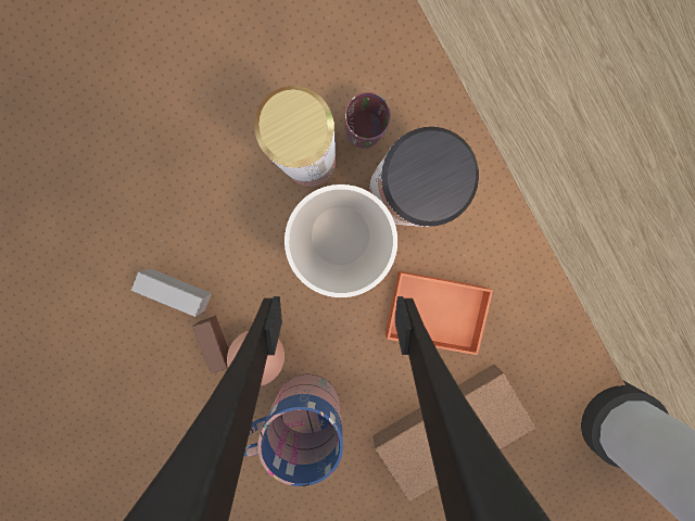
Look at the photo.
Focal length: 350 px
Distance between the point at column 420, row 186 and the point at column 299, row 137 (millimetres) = 95 mm
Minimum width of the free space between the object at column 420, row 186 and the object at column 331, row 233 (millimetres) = 4 mm
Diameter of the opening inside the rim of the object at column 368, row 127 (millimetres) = 39 mm
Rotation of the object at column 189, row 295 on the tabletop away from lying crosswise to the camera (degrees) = 24°
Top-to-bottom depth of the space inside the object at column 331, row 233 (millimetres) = 110 mm
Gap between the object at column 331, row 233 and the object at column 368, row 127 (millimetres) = 52 mm
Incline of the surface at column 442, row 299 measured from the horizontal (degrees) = 0°
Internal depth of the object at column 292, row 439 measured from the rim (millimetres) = 71 mm
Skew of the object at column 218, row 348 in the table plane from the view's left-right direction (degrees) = 72°
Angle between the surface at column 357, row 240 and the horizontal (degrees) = 0°
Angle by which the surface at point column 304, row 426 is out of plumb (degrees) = 90°
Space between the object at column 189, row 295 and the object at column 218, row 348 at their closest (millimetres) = 9 mm
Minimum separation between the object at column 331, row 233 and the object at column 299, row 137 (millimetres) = 16 mm
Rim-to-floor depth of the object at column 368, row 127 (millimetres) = 45 mm
